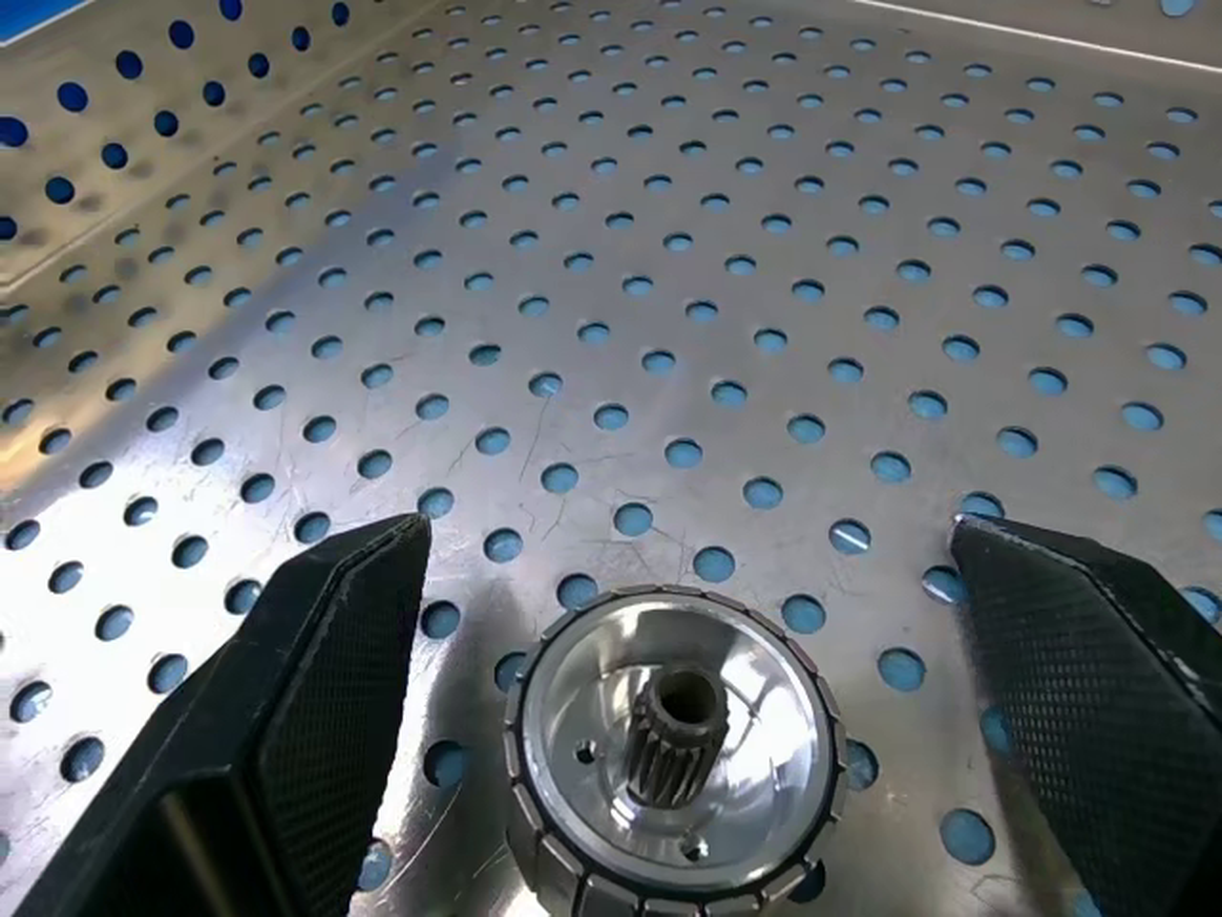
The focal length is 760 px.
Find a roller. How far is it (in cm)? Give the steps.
Position in the image: (671, 749)
Endpoints: (505, 751), (842, 751)
Size in pixels = 842 - 505 = 337 px
Actual size ~ 3.6 cm
Depth = focal length * actual size / size in pixels = 760 * 3.6 / 337 = 8.1 cm
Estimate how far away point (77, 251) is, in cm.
17.4
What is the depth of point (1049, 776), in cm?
8.0
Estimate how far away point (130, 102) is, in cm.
17.6
